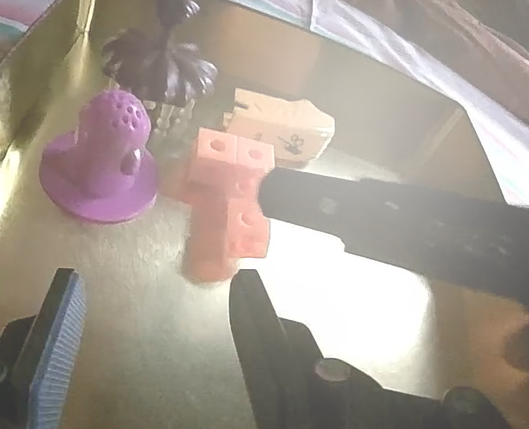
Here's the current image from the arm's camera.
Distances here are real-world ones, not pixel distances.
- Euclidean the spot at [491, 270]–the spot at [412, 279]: 183 mm
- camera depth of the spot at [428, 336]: 247 mm
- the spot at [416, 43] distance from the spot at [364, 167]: 300 mm
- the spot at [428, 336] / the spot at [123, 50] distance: 225 mm
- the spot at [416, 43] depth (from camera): 523 mm
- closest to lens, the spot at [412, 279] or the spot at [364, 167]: the spot at [412, 279]
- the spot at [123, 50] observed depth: 220 mm
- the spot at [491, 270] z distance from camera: 90 mm
